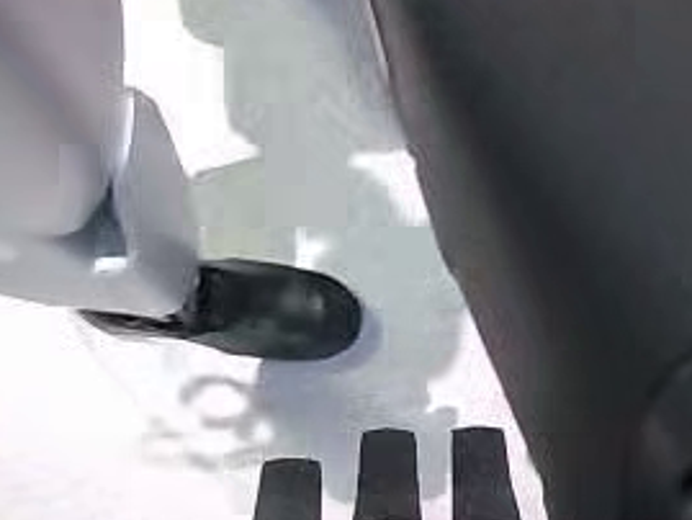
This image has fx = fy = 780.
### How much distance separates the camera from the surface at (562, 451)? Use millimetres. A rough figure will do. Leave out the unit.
60

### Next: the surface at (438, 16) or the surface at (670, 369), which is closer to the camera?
surface at (670, 369)

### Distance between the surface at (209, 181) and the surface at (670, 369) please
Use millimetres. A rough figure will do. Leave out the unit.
541

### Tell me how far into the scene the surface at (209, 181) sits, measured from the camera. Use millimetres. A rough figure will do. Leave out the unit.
576

